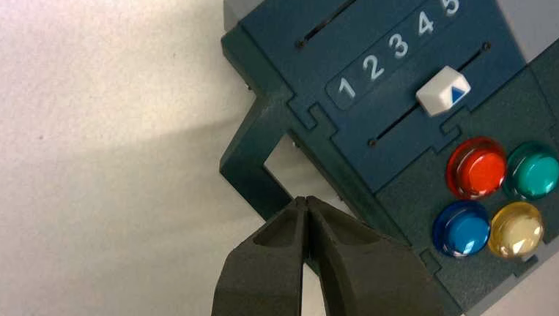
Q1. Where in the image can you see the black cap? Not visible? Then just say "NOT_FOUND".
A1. NOT_FOUND

